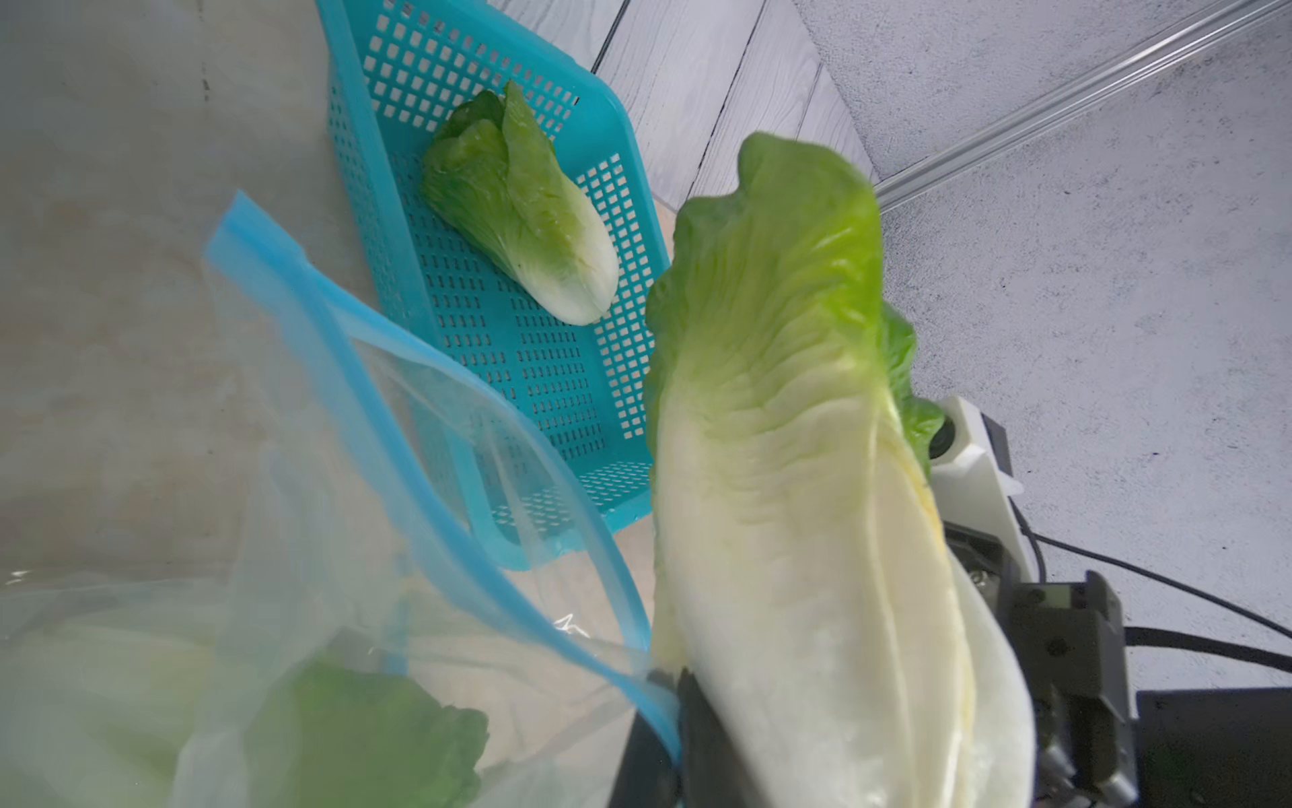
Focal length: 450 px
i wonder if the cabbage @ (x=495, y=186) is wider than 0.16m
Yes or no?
No.
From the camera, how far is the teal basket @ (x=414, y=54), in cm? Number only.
29.1
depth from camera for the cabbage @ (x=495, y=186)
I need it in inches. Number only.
11.8
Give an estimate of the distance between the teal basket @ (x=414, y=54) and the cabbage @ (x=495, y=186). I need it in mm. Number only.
90
